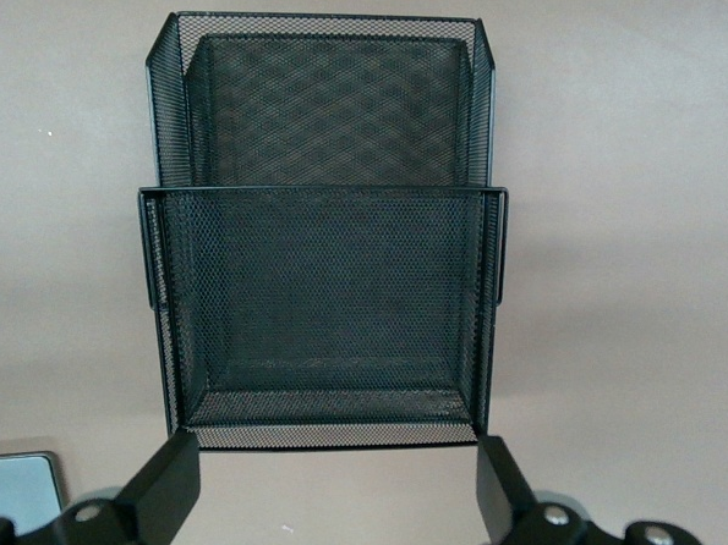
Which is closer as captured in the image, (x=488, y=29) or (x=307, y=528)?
(x=488, y=29)

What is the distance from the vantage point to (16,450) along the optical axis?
0.524 metres

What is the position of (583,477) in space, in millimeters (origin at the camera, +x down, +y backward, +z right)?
(242, -549, 259)

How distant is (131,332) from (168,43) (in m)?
0.292

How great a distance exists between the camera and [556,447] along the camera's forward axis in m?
0.539

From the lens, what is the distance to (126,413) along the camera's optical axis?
518mm

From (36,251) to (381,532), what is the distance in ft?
1.602

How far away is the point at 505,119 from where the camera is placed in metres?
0.461

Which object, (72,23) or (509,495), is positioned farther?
(72,23)

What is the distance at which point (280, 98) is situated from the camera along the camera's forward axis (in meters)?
0.451

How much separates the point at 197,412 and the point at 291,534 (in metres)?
0.251

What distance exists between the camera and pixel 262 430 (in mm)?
379

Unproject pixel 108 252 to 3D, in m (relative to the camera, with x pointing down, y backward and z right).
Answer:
(-0.020, -0.480, -0.258)

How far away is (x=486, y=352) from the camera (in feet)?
1.181

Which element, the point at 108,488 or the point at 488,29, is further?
the point at 108,488

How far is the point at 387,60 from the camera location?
1.462 feet

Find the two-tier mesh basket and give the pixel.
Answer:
[327,286]

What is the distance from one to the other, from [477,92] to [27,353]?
517 mm
